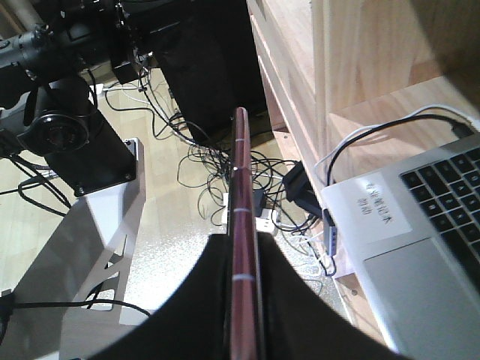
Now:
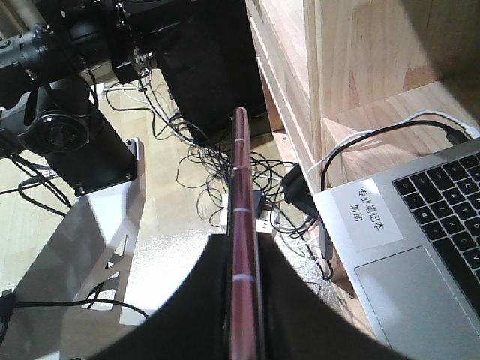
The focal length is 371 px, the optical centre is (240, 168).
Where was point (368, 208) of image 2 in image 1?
[376, 201]
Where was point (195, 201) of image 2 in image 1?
[196, 200]
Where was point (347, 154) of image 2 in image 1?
[353, 148]
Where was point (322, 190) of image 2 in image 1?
[328, 185]
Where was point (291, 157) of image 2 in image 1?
[292, 156]
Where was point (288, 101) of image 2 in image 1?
[291, 98]
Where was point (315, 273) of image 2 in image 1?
[317, 271]
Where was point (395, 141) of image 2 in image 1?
[401, 135]
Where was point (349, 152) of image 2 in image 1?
[356, 147]
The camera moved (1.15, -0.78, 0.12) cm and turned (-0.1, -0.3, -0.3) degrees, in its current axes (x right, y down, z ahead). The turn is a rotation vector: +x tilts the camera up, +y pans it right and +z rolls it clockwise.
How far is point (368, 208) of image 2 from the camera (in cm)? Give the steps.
Match in image 1: (376, 201)
Lens distortion: small
With the camera's turn undone = (376, 201) rotated by (0.1, 0.3, 0.3) degrees = (378, 201)
Shift in x = 378 − 368 = 10 px
Pixels from centre = 378 − 240 = 138 px
Depth = (focal length × move right − pixels from centre × move ahead) / shift = (371 × 1.15 − 138 × 0.12) / 10 = (426.65 − 16.56) / 10 = 410.09 / 10 = 41.0 cm
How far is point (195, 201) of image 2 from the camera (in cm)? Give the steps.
Match in image 1: (196, 200)
Lens distortion: small
With the camera's turn undone = (196, 200) rotated by (0.1, 0.3, 0.3) degrees = (198, 199)
Shift in x = 198 − 195 = 3 px, too small to triangulate
Depth by eye ≈ 141.0 cm
